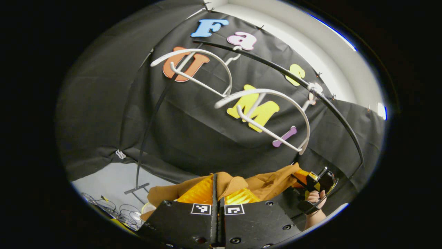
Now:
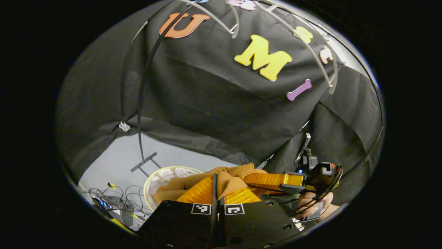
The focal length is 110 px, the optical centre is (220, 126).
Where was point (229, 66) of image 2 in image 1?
[221, 118]
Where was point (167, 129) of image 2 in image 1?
[160, 165]
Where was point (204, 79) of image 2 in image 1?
[199, 129]
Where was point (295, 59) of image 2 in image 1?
[282, 108]
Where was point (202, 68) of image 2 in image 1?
[197, 118]
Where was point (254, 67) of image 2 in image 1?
[243, 120]
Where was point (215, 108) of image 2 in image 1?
[206, 154]
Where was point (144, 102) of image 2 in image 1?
[142, 137]
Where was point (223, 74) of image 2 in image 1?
[216, 126]
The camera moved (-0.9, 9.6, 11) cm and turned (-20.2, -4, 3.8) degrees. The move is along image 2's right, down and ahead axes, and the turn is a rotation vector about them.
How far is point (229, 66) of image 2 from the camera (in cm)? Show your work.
In image 1: (221, 118)
Lens distortion: too large to triangulate
Depth ~ 57.1 cm
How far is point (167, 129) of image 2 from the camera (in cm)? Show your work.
In image 1: (160, 165)
Lens distortion: too large to triangulate
Depth ~ 96.6 cm
